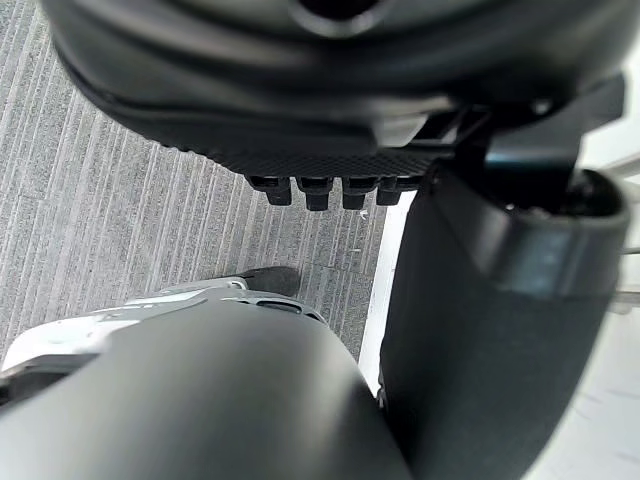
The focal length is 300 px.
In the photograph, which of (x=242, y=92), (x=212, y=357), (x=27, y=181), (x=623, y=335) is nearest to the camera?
(x=242, y=92)

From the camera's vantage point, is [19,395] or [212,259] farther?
[212,259]

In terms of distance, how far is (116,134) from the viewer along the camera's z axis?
1.822 feet

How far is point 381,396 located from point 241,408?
33 millimetres

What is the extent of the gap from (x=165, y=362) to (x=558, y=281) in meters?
0.080

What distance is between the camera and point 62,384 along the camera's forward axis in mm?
63

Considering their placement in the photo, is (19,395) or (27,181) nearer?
(19,395)

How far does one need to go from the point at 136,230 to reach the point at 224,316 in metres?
0.567

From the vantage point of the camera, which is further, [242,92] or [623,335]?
[623,335]

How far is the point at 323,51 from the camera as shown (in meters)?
0.044

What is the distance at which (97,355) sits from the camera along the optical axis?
0.238 ft

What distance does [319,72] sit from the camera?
0.047 metres

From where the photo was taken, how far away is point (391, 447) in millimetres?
66

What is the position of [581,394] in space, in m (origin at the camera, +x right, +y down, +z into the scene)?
(0.135, 0.076, 0.161)

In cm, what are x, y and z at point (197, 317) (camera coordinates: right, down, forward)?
(-4.3, 2.0, 9.4)

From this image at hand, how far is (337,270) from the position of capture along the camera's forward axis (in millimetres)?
608

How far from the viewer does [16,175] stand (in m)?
0.526

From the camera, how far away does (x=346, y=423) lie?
0.218 ft

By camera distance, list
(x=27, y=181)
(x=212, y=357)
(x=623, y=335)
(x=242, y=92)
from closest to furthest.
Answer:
(x=242, y=92) < (x=212, y=357) < (x=623, y=335) < (x=27, y=181)

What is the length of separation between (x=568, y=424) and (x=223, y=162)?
21.5 cm

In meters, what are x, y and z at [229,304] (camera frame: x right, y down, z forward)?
(-0.038, 0.018, 0.110)

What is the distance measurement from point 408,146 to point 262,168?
4.2 centimetres

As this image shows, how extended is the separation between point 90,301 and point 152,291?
108mm
